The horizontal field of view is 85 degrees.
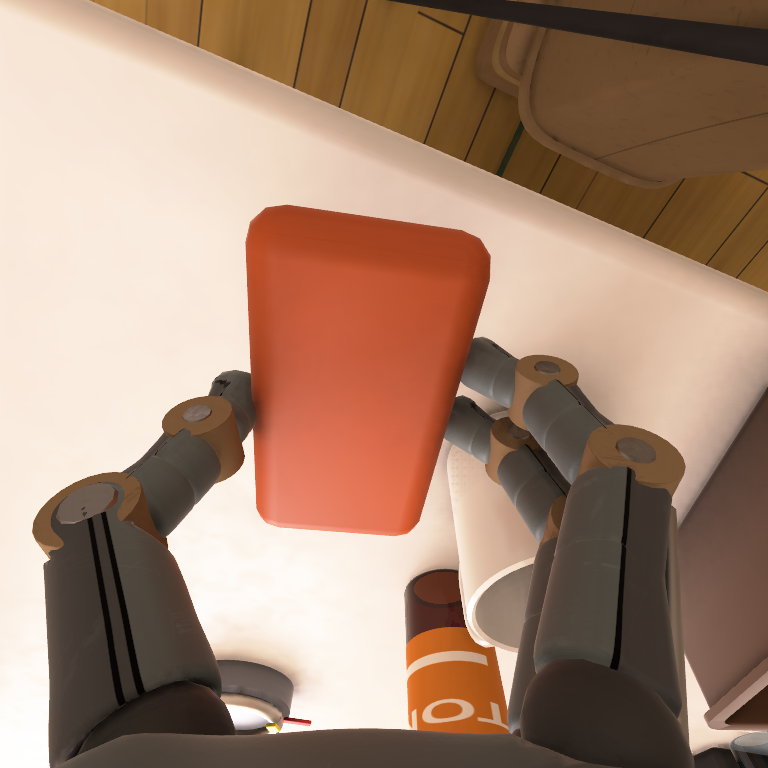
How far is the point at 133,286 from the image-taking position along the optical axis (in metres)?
0.191

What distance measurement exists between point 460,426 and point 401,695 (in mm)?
446

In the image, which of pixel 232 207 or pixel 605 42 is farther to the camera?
pixel 605 42

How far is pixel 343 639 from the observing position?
36.9 cm

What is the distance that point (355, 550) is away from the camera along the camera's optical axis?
0.299 meters

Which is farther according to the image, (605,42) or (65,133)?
(605,42)

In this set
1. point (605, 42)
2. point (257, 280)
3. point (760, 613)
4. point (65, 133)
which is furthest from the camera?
point (605, 42)

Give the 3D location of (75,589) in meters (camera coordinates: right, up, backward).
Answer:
(-0.045, -0.030, -0.061)

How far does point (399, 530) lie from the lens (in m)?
0.133

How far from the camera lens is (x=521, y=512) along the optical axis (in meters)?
0.095

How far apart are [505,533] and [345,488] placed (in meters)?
0.081

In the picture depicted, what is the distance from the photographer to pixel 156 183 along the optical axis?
6.59 inches

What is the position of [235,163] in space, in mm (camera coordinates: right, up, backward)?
(-58, 86, -163)

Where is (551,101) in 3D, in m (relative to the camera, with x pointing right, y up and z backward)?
(0.202, 0.341, -0.505)

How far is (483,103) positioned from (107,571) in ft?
3.005

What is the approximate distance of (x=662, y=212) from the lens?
0.869 metres

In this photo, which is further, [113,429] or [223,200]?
[113,429]

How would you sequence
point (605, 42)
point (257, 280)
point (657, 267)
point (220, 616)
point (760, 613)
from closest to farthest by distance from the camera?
point (257, 280), point (657, 267), point (760, 613), point (220, 616), point (605, 42)

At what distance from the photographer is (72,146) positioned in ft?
0.526

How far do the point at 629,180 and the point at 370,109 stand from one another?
466 mm

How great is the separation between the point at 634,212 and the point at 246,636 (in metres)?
0.998

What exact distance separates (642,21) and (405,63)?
55.2 centimetres

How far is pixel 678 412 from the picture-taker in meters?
0.229
